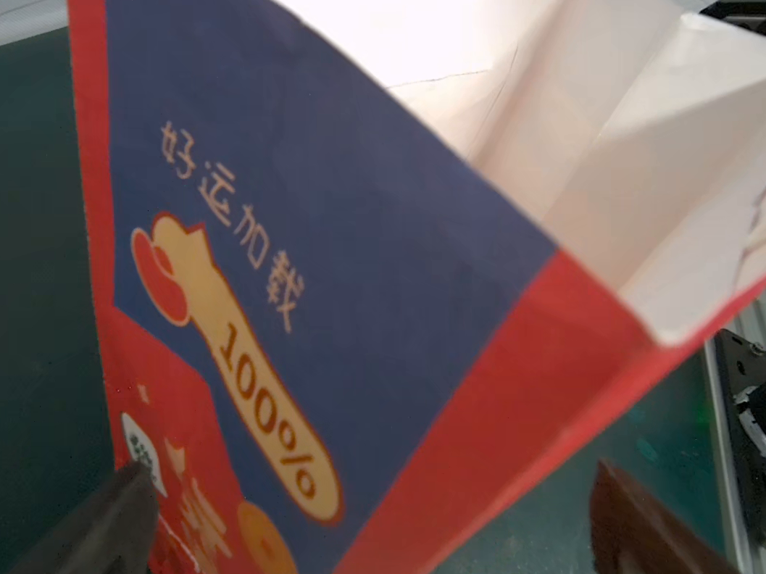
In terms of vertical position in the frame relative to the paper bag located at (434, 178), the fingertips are further down.
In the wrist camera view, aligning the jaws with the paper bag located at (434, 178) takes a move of 0.3 inches to the right and 2.6 inches up.
